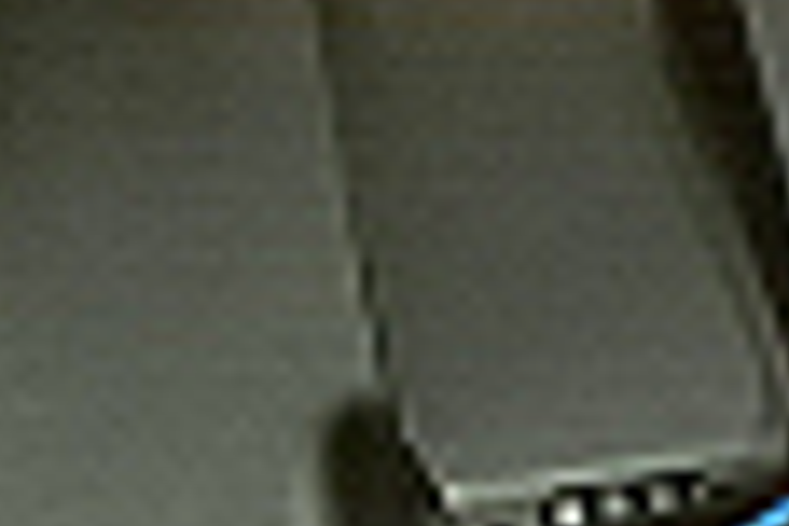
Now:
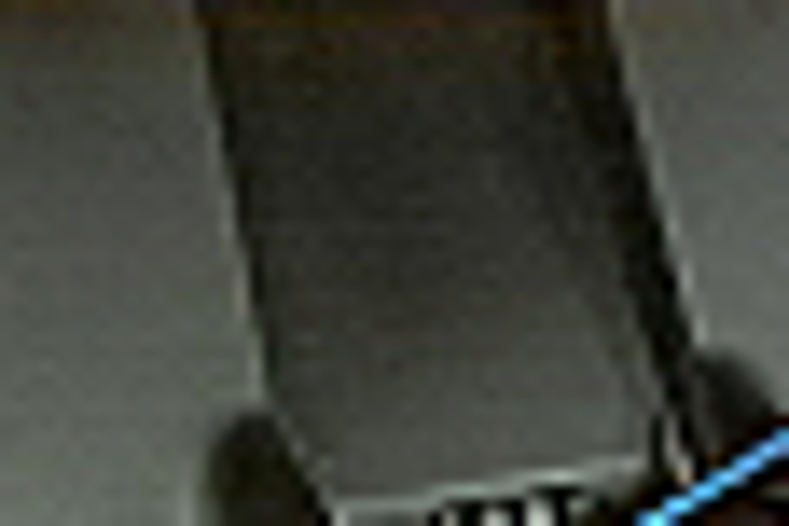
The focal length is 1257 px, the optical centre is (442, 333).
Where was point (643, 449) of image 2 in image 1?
[776, 434]
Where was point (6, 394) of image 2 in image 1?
[118, 379]
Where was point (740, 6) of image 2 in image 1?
out of view
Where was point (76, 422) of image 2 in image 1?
[187, 407]
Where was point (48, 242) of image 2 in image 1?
[158, 224]
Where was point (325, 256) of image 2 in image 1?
[438, 233]
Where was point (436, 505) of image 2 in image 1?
[552, 491]
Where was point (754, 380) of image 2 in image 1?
out of view
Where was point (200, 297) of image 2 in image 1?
[311, 278]
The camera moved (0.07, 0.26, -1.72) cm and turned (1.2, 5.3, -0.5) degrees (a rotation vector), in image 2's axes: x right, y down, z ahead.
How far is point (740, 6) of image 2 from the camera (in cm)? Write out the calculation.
In image 1: out of view, so can't triangulate
Depth by eye ≈ 59.5 cm
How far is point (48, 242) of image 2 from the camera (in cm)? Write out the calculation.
In image 1: (158, 224)
Lens distortion: small
Corrected for the turn = (158, 224) rotated by (-1.2, -5.3, 0.5) degrees = (34, 245)
Parallax in x = 34 - 48 = -14 px
Pixels from centre = 34 - 442 = -408 px
Depth = (focal length × move right - pixels from centre × move ahead) / parallax = (1257 × 0.07 - (-408) × (-1.72)) / (-14) = (87.99 - 701.76) / (-14) = -613.77 / (-14) = 43.8 cm
